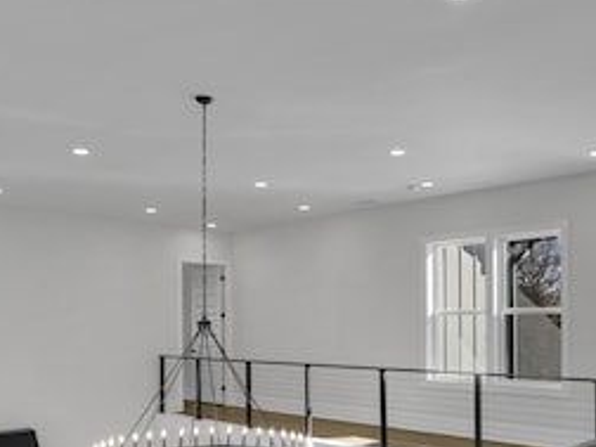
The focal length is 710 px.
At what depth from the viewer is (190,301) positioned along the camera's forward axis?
10.9 meters

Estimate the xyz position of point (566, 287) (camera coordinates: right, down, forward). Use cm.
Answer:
(251, 60, 642)

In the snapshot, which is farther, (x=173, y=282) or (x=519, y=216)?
(x=173, y=282)

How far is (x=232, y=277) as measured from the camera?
407 inches

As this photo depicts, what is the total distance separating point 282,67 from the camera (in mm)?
3869

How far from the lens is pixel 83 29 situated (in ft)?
11.3

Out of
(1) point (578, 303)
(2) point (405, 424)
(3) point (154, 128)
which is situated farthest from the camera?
(2) point (405, 424)

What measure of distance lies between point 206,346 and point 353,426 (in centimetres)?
305

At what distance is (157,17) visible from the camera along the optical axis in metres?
3.32

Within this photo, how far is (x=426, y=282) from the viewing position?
761 centimetres

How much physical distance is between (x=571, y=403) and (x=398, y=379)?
2.11 meters

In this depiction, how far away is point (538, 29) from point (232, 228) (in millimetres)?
6929

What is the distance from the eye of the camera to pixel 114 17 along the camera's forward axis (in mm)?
3330

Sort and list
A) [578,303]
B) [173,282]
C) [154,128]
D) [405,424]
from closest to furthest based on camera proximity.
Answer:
1. [154,128]
2. [578,303]
3. [405,424]
4. [173,282]

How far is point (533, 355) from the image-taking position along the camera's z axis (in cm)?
677

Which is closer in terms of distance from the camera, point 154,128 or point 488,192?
point 154,128

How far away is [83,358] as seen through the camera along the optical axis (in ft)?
28.3

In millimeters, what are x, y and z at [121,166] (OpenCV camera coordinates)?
(-1462, -439, 6229)

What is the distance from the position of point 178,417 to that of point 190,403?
119 cm

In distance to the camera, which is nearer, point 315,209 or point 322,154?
point 322,154

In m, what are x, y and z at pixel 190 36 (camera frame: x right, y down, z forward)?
(-0.49, -0.85, 3.51)

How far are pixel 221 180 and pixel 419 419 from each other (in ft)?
11.0

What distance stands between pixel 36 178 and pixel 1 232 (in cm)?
184
